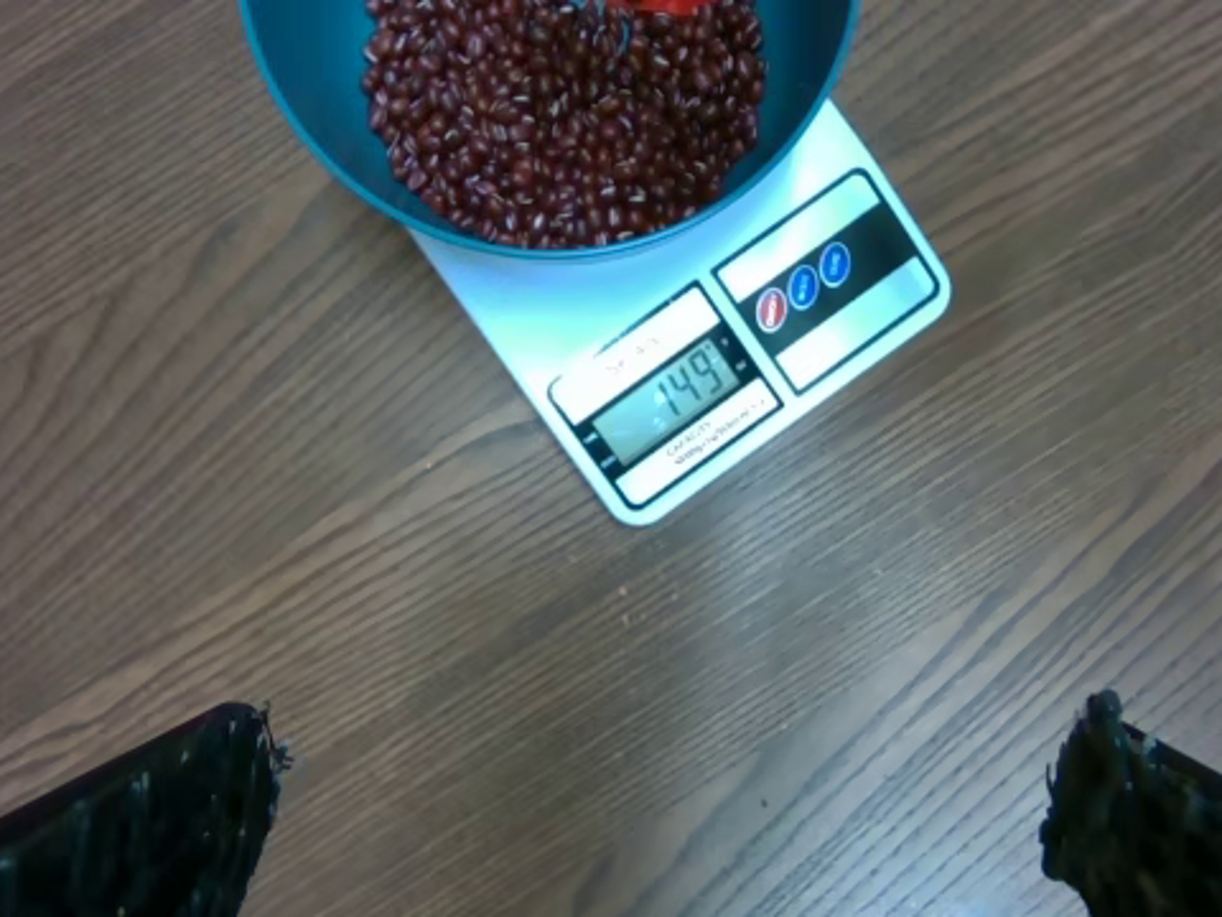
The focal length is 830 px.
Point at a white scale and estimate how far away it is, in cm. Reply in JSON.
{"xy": [678, 345], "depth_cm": 30.0}
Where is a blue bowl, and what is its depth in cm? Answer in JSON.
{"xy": [314, 67], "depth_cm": 24.3}
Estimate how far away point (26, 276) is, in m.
0.316
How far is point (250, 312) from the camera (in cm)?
31.7
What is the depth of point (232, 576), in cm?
31.4
